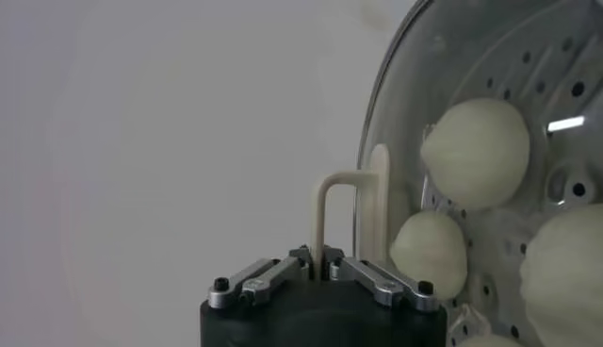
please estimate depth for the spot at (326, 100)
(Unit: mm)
Around 501mm.
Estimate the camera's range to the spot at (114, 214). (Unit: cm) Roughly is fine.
Around 49cm.
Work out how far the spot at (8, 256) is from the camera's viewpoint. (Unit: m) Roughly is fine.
Around 0.48m.
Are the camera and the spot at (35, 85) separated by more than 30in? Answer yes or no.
No.
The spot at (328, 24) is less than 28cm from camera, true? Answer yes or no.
No.
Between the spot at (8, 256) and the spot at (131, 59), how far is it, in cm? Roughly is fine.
Around 36cm.
